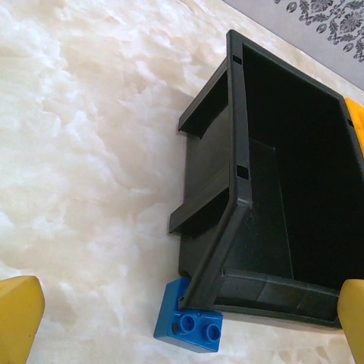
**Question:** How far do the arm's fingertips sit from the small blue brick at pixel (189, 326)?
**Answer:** It's 3.0 inches.

